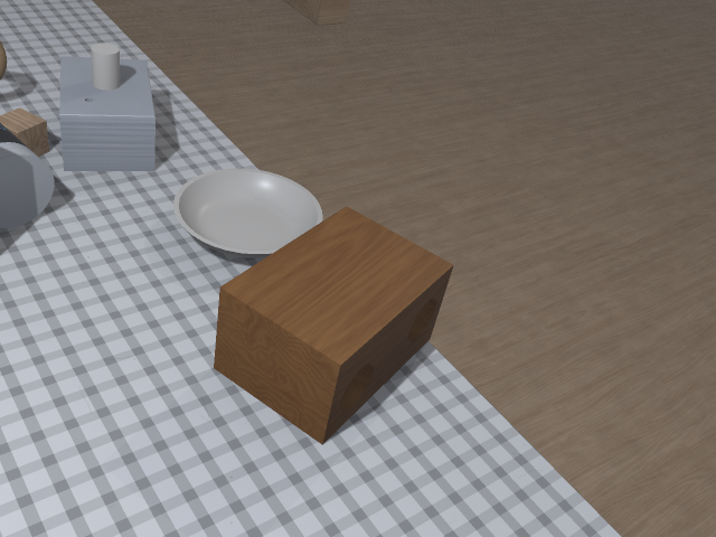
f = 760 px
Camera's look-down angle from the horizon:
38 deg
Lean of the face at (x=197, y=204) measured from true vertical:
51 deg
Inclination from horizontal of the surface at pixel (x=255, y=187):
43 deg
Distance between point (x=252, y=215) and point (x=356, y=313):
150 millimeters
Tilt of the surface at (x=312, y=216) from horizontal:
50 deg
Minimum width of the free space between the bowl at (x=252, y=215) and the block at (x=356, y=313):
20 millimeters
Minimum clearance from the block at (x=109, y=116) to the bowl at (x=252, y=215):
39 millimeters
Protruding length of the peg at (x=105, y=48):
24 millimeters
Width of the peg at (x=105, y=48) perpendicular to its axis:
17 millimeters
